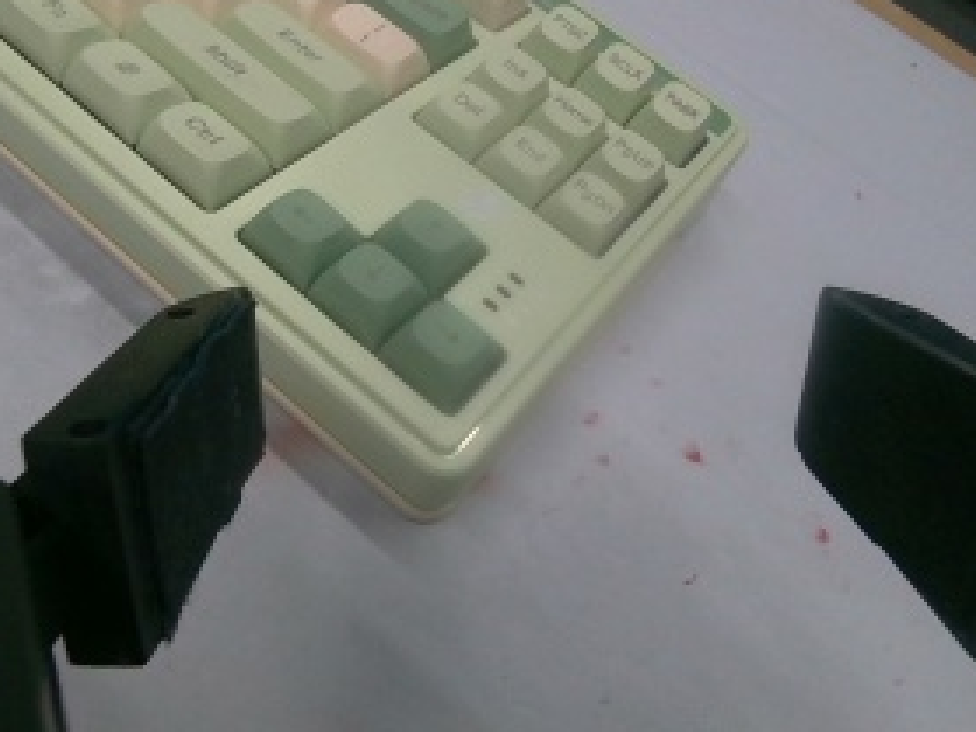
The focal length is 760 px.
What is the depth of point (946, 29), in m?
1.425
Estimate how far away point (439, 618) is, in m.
0.145
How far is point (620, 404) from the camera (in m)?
0.189
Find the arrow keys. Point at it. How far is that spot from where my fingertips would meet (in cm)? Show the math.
Where the fingertips would meet: pixel (530, 370), depth ≈ 11.2 cm
Arrow keys: pixel (369, 288), depth ≈ 14.7 cm
Ahead = object depth - fingertip depth = 14.7 - 11.2 = 3.5 cm
Right of the fingertips ≈ -2.8 cm
Down from the fingertips ≈ -1.3 cm
Straight-line distance = sqrt(ahead^2 + right^2 + down^2) = sqrt(3.5^2 + (-2.8)^2 + (-1.3)^2) = 4.7 cm
